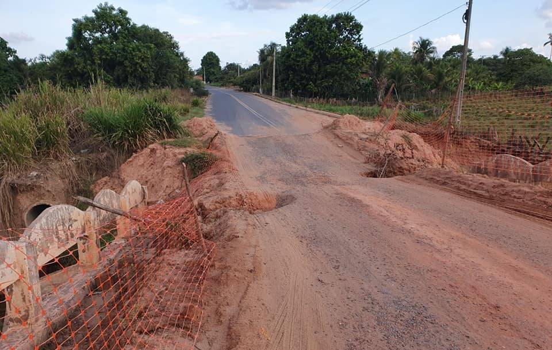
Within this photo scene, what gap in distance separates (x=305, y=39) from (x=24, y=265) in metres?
38.2

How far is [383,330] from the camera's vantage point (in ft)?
11.1

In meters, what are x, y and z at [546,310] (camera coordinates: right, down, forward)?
(2.62, 1.31, 3.62)

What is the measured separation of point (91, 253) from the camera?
495 centimetres

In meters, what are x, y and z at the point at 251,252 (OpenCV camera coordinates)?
(-0.32, 1.02, 4.94)

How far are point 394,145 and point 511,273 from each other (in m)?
7.06

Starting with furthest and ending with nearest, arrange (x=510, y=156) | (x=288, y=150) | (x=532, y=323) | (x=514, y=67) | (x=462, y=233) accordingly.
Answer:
(x=514, y=67), (x=288, y=150), (x=510, y=156), (x=462, y=233), (x=532, y=323)

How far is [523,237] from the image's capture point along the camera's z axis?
5355mm

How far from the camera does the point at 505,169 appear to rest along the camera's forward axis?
8.91m

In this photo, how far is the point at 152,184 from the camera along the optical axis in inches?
399

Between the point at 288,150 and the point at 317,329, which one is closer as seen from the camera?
the point at 317,329

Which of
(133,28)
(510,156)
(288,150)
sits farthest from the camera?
(133,28)

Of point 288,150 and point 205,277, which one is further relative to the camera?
point 288,150

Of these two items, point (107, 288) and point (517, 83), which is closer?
point (107, 288)

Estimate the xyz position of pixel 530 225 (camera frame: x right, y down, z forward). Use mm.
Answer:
(3968, 780, 5840)

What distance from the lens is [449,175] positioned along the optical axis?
8164 millimetres

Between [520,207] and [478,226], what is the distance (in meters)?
1.32

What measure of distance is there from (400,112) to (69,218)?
15584mm

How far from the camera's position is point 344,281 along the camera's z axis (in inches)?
166

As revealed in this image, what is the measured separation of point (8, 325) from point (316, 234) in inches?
146

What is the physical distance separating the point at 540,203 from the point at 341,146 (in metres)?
6.50

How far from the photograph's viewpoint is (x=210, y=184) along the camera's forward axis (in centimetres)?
823

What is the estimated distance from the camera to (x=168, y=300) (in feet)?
13.3
